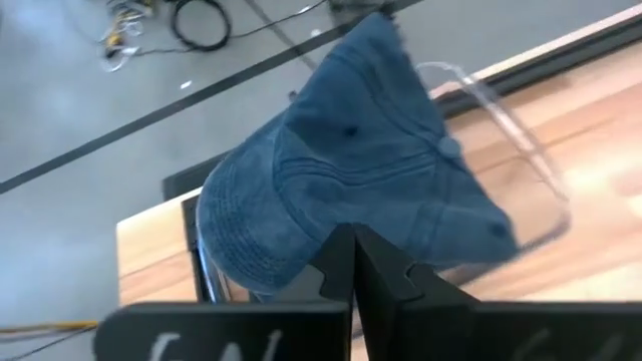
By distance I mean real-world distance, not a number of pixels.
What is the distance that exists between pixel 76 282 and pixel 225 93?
3.588 ft

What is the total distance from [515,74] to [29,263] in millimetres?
2073

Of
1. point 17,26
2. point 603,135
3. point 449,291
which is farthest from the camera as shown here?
point 17,26

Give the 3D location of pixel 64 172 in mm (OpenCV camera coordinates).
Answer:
(-1373, -56, 1702)

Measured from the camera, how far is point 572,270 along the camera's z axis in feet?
0.893

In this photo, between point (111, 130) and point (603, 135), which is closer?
point (603, 135)

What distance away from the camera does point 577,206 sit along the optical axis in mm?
288

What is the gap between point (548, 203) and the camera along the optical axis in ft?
0.966

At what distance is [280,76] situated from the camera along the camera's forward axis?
1.553m

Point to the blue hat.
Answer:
[350,191]

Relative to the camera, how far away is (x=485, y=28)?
1.361 metres

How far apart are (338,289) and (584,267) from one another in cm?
30.4

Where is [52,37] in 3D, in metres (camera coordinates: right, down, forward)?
(-1.834, -0.988, 2.175)

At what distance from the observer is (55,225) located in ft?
5.206

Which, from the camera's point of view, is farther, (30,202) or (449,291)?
(30,202)

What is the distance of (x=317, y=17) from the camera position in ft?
5.354

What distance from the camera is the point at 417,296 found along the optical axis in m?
0.060

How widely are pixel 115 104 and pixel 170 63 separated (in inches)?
14.96
